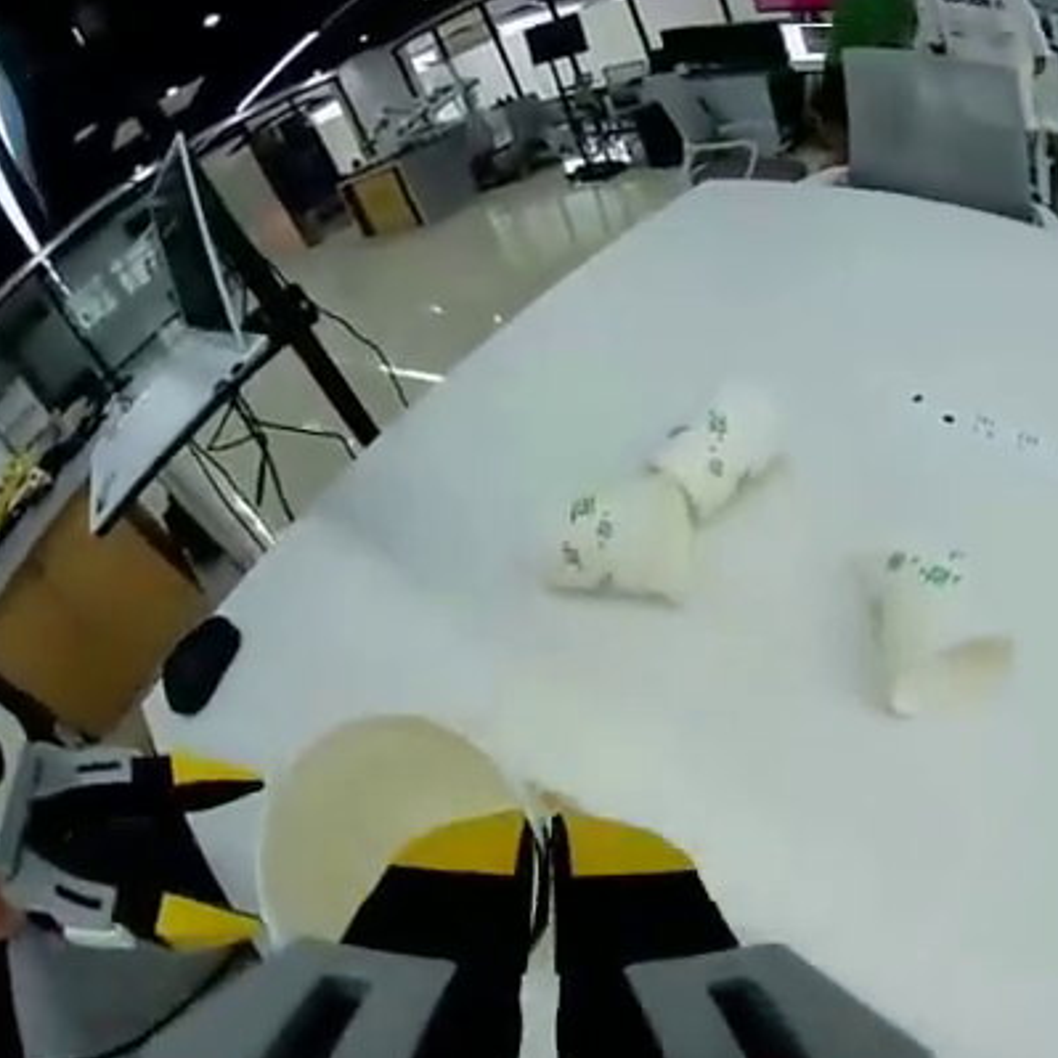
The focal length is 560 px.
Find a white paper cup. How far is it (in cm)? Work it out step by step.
Position in the image: (627, 539)
Edge pixels: (617, 589), (627, 484)
Span in the image = √((627 - 617)² + (589 - 484)²) = 105 px
Actual span ≈ 6.1 cm
Distance from the camera = focal length × actual span / span in the image = 560 × 6.1 / 105 = 32.5 cm
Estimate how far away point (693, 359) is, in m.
0.489
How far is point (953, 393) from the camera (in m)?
0.358
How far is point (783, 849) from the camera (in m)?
0.219
